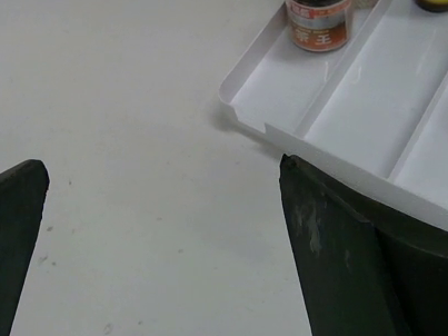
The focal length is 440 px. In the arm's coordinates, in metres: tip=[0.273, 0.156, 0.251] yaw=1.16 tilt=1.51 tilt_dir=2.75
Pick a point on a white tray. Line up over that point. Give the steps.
White tray: pixel (265, 131)
Where the gripper would land: (252, 311)
Error right in the image ≈ 0.029 m
Error up in the image ≈ 0.141 m
Image right, in the arm's axes = (cos(yaw), sin(yaw)) = (cos(1.16), sin(1.16)) = (0.399, 0.917)
Image up, in the arm's axes = (-sin(yaw), cos(yaw)) = (-0.917, 0.399)
Move = error right * image right + error up * image up = 0.029 * (0.399, 0.917) + 0.141 * (-0.917, 0.399) = (-0.118, 0.083) m
Goal = tip + move = (0.273, 0.156) + (-0.118, 0.083) = (0.155, 0.239) m
Length of the move = sqrt((-0.118)^2 + 0.083^2) = 0.144 m
Lined up already (within 0.02 m)? 0.144 >= 0.02, so no
